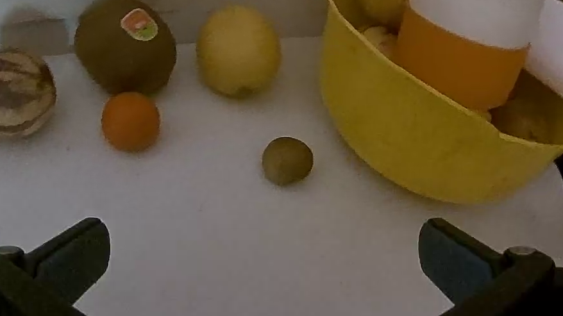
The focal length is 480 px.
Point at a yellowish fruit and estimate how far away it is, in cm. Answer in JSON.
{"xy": [238, 45], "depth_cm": 29.3}
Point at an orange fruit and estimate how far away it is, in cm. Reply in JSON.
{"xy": [131, 120], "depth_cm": 25.6}
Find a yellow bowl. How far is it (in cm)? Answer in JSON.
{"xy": [427, 144], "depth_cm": 23.5}
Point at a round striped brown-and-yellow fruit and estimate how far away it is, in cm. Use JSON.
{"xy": [14, 95], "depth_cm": 22.4}
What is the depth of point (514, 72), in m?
0.248
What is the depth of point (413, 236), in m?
0.268
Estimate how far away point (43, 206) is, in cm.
22.5
